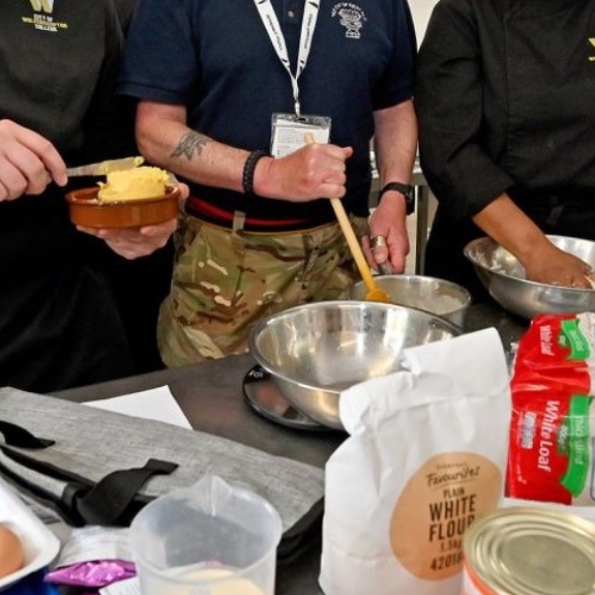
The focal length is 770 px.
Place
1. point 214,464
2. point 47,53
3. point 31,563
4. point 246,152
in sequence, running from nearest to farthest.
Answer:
1. point 31,563
2. point 214,464
3. point 47,53
4. point 246,152

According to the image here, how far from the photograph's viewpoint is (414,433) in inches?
26.1

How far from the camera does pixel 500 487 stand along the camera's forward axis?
2.40 feet

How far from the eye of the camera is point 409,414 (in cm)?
66

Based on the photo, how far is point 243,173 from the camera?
4.93ft

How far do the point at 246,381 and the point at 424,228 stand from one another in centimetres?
267

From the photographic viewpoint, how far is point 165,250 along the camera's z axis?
7.00 feet

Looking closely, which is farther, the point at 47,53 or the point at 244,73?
the point at 244,73

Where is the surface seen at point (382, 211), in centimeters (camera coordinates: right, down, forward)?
(18, -19, 165)

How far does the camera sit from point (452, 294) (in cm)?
147

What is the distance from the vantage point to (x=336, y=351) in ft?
3.94

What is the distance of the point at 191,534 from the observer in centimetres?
67

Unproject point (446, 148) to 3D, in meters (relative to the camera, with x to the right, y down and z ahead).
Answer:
(0.32, -0.33, 1.69)

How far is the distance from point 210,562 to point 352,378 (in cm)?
53

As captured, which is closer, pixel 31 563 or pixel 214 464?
pixel 31 563

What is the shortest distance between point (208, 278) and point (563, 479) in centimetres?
99

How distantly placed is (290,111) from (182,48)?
27cm

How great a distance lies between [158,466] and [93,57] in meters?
0.83

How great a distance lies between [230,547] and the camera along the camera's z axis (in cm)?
67

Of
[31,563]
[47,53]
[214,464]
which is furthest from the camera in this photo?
[47,53]

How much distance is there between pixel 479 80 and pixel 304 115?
16.5 inches

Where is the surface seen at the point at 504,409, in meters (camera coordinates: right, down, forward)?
(0.18, 0.09, 0.71)

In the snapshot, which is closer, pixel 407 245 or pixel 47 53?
pixel 47 53
